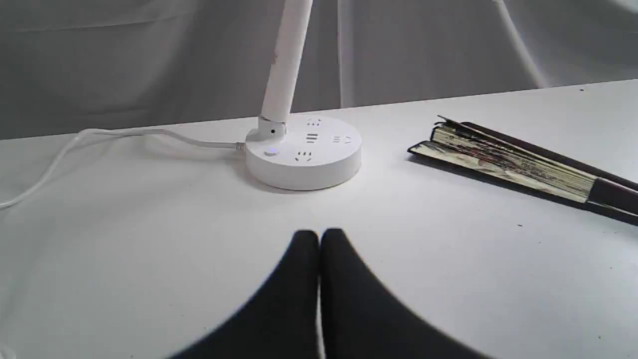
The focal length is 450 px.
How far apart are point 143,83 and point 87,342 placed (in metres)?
1.17

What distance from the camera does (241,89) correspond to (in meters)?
1.44

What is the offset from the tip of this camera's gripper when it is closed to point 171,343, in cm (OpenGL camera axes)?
(-10.6, -11.0, -20.9)

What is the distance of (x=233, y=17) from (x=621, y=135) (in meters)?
1.06

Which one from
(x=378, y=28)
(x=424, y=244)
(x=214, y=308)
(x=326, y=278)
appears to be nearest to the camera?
(x=326, y=278)

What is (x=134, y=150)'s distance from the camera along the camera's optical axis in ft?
1.97

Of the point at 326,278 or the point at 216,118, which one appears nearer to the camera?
the point at 326,278

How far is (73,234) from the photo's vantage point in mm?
445

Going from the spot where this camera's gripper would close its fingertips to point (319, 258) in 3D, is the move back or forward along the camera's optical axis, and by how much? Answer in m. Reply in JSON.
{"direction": "back", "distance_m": 0.023}

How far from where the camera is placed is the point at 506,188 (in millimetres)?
507

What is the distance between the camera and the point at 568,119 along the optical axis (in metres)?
0.66

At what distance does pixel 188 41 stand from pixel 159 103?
22.1 cm

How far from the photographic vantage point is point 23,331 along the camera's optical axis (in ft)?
1.12

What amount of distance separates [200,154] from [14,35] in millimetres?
1039

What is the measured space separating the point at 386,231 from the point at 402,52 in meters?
1.08

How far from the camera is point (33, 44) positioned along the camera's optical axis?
129.7cm

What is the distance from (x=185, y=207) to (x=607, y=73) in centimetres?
169.8

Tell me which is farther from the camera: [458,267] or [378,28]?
[378,28]

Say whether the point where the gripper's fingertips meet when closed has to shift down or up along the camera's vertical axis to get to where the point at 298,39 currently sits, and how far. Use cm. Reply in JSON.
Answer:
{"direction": "up", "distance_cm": 15.4}

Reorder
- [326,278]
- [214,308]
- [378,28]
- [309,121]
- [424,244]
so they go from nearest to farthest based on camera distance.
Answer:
1. [326,278]
2. [214,308]
3. [424,244]
4. [309,121]
5. [378,28]

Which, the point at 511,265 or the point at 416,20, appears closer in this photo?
the point at 511,265

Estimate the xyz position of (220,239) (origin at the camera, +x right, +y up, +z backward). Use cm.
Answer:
(-9.1, -8.3, -43.6)

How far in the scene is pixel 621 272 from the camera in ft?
1.27

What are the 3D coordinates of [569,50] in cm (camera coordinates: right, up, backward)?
(88.3, 35.3, -156.0)

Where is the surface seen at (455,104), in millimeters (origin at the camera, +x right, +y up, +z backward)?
(227, 77, -721)

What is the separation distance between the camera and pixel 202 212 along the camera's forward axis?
1.560 feet

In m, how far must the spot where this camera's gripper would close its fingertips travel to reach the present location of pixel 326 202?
0.37
